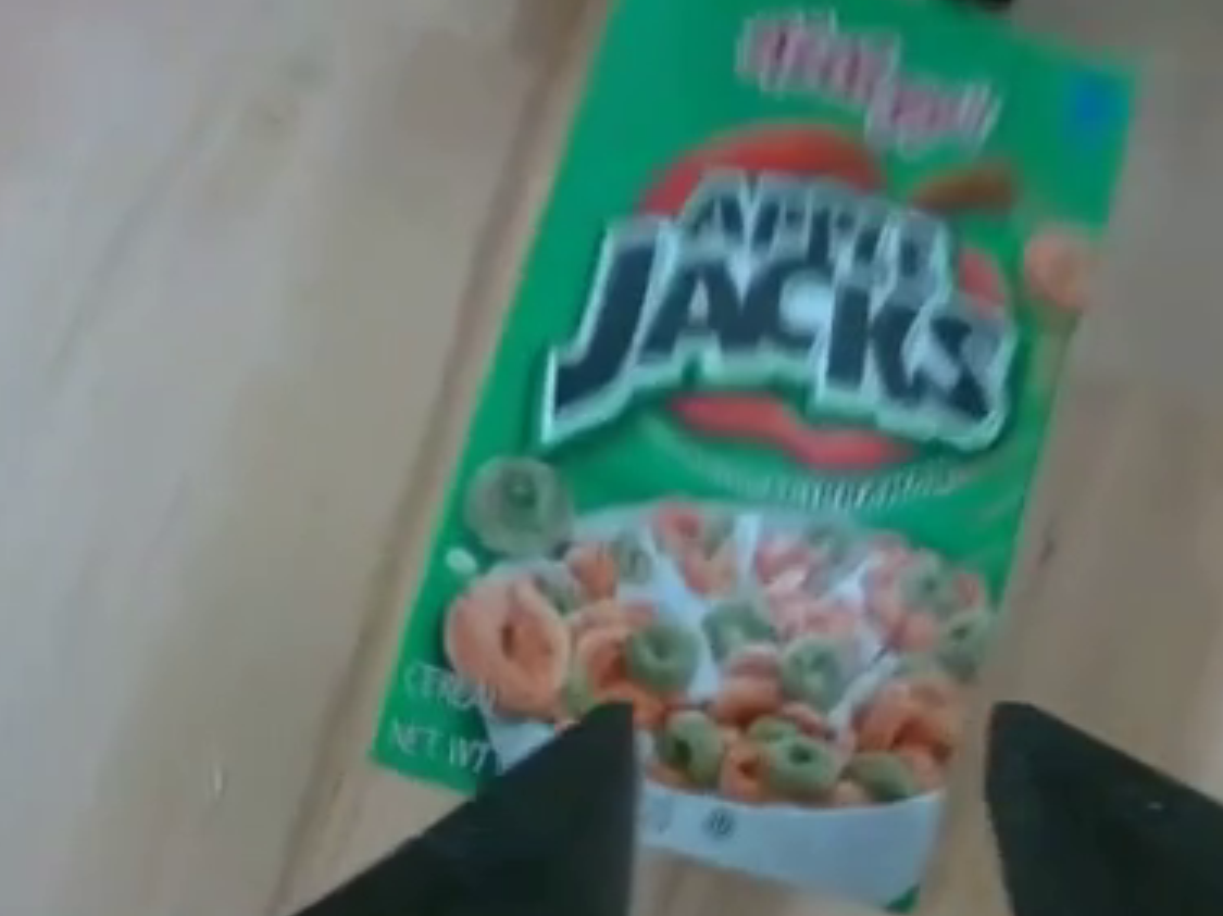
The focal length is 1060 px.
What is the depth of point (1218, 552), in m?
0.187
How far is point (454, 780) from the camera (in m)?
0.128
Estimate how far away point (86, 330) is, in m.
0.167
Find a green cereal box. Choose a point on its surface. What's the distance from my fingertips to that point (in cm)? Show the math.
Where the fingertips would meet: at (818, 748), depth ≈ 11.0 cm
Green cereal box: at (728, 523), depth ≈ 13.1 cm
Ahead = object depth - fingertip depth = 13.1 - 11.0 = 2.1 cm
Right of the fingertips ≈ -0.9 cm
Down from the fingertips ≈ -2.4 cm
Total distance = √(ahead² + right² + down²) = √(2.1² + (-0.9)² + (-2.4)²) = 3.3 cm
